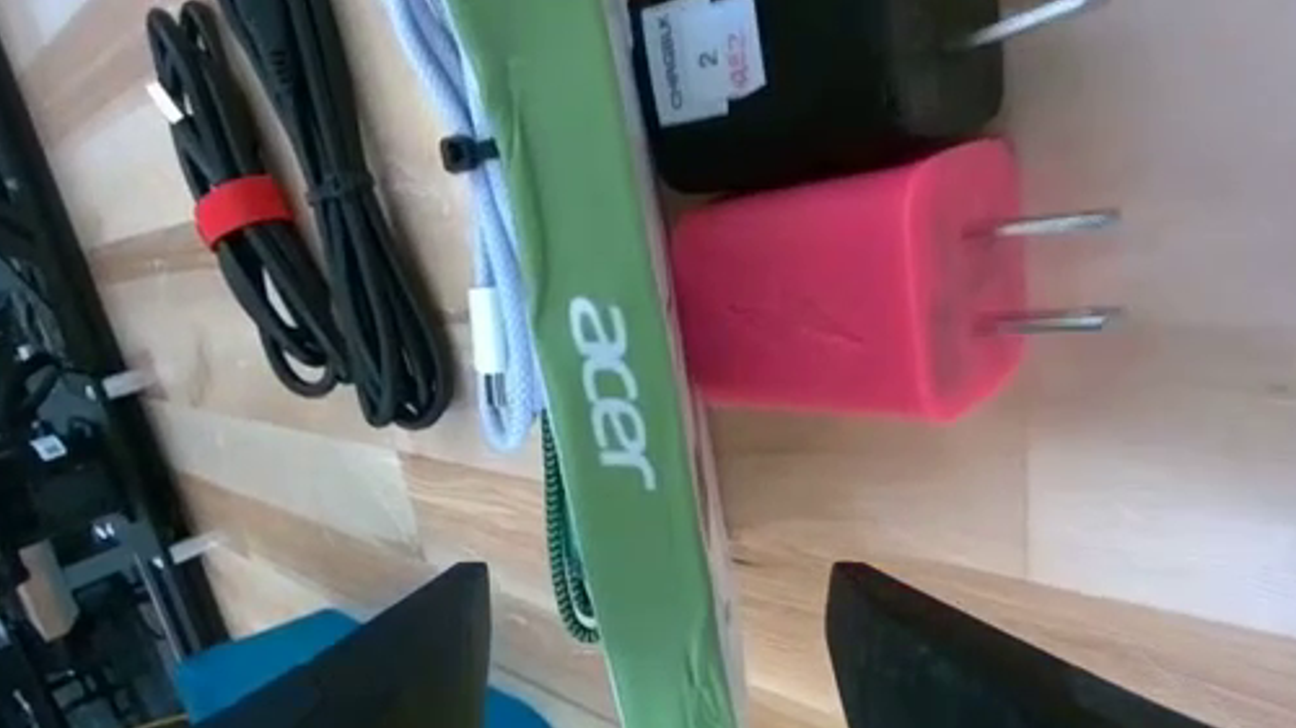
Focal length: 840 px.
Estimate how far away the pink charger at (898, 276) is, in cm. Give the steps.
Physical size ≈ 3.1 cm
Edges: (874, 173), (932, 418)
Size in pixels = √((932 − 874)² + (418 − 173)²) = 252 px
Depth = focal length × physical size ÷ size in pixels = 840 × 3.1 ÷ 252 = 10.3 cm
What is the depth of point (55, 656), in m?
4.14
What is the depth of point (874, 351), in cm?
10.8
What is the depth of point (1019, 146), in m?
0.12
